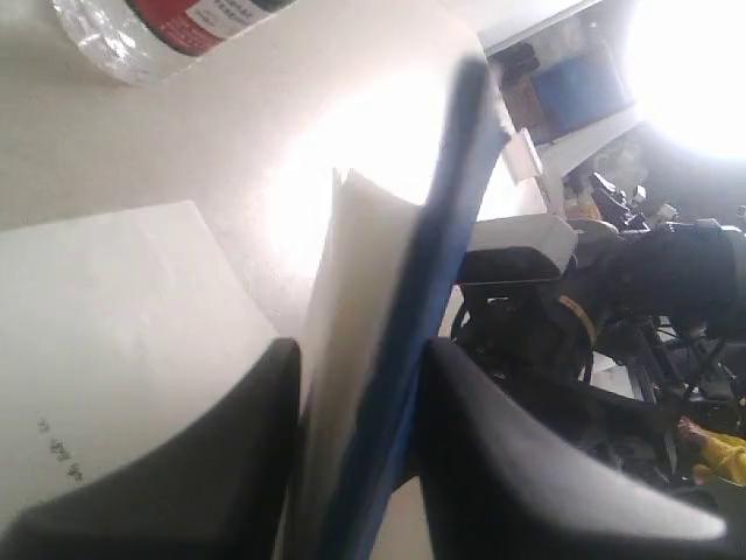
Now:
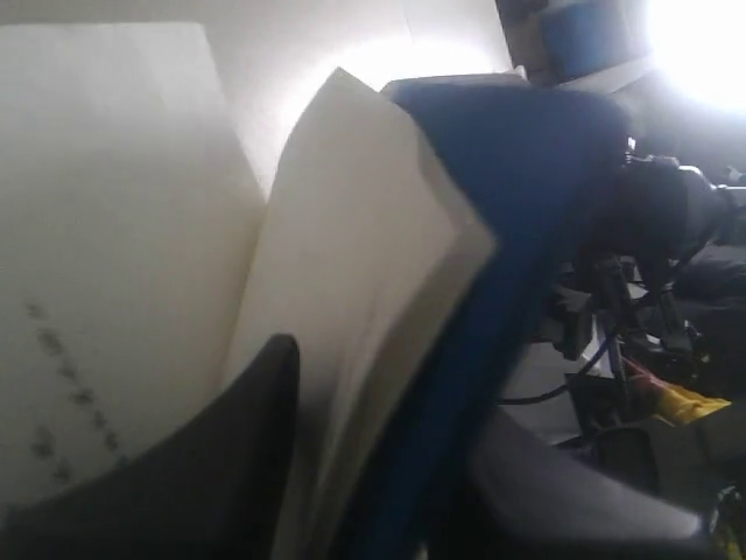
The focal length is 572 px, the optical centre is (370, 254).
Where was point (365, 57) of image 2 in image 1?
[396, 154]
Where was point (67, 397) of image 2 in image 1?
hidden
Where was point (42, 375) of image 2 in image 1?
hidden
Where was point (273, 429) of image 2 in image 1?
on the gripper
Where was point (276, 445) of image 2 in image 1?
on the gripper
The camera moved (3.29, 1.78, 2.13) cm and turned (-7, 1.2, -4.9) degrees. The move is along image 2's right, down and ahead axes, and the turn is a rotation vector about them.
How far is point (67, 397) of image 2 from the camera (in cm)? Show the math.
Match in image 1: hidden, so can't triangulate
Depth ≈ 20.8 cm
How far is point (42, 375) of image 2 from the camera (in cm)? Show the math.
Match in image 1: hidden, so can't triangulate
Depth ≈ 20.3 cm
